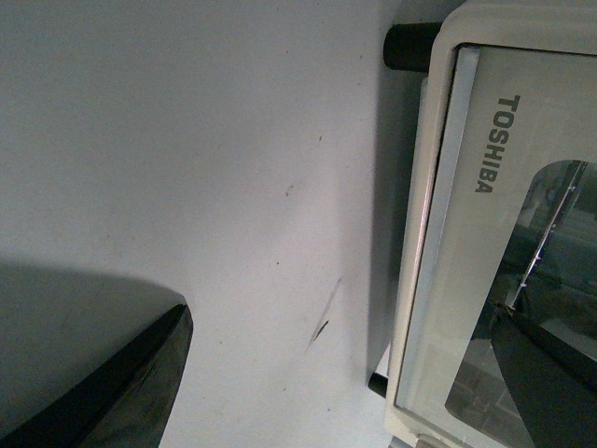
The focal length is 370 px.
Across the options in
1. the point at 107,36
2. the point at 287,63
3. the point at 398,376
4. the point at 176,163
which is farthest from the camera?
the point at 398,376

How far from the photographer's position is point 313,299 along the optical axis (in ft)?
0.578

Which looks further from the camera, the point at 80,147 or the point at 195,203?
the point at 195,203

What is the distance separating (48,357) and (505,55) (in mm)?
148

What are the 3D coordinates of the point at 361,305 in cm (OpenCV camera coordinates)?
(4.4, 5.3, 25.9)

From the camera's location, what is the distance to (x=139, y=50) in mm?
67

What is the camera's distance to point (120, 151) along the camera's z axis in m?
0.070

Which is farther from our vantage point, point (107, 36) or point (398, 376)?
point (398, 376)

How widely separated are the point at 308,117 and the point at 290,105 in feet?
0.037

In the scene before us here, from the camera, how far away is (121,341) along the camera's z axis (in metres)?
0.086

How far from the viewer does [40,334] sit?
7.0 cm

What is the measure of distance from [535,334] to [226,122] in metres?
0.088

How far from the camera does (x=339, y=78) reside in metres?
0.128

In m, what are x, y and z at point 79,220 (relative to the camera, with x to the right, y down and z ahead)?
(-0.040, -0.002, 0.068)

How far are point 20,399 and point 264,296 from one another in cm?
7.6

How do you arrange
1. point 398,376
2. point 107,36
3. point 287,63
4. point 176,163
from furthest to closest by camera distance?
point 398,376
point 287,63
point 176,163
point 107,36

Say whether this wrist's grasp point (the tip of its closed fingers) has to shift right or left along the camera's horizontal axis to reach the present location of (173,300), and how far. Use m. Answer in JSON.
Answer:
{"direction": "left", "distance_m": 0.041}

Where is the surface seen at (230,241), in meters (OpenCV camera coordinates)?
(-0.019, 0.003, 0.107)

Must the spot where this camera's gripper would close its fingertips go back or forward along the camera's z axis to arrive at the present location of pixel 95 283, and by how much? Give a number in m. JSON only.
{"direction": "back", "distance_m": 0.026}

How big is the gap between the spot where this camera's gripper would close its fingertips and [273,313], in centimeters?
4.8

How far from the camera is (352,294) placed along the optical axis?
231 millimetres

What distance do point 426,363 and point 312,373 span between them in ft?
0.282

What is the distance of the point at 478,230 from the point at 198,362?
0.413 feet

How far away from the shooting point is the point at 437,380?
0.252 meters

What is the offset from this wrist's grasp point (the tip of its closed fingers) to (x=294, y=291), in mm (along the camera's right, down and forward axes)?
(-10, 4, 52)

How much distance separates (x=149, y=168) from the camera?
0.252 ft
